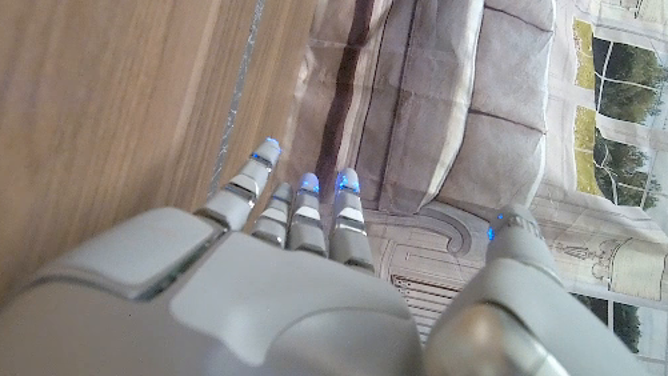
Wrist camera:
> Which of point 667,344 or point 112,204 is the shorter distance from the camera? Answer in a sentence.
Point 112,204 is closer to the camera.
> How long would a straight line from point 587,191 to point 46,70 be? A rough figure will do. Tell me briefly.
Estimated: 26 inches.
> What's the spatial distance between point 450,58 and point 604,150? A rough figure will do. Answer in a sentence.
I get 14 inches.
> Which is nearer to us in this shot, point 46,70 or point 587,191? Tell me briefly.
Point 46,70.
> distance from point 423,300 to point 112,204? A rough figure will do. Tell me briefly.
~21 inches
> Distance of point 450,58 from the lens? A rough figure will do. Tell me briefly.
Looks like 20 inches.
